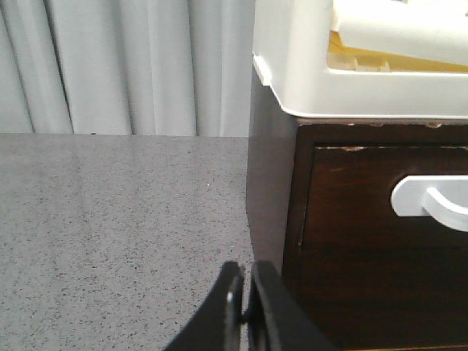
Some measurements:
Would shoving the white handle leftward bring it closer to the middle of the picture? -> Yes
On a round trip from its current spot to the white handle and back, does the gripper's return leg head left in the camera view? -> Yes
